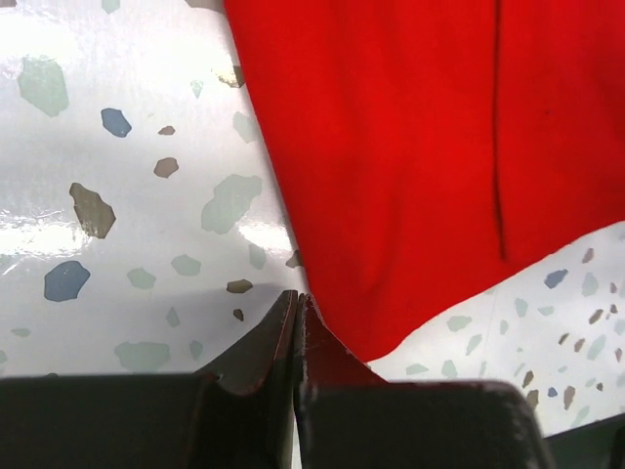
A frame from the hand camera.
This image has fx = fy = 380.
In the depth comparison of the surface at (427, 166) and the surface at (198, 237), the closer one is the surface at (198, 237).
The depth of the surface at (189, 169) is 13.6 cm.
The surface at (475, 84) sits 17.2 cm from the camera.
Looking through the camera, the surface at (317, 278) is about 16.3 cm away.
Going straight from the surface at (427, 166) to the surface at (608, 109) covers 11.6 cm.
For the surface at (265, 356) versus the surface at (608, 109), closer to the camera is the surface at (265, 356).
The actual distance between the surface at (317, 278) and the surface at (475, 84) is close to 11.3 cm.
